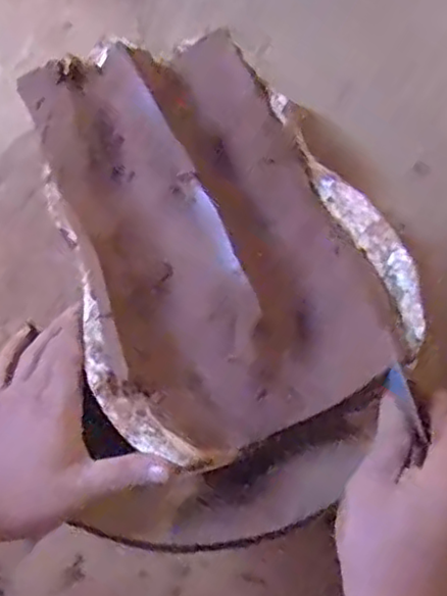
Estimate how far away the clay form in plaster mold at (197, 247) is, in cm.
51.8
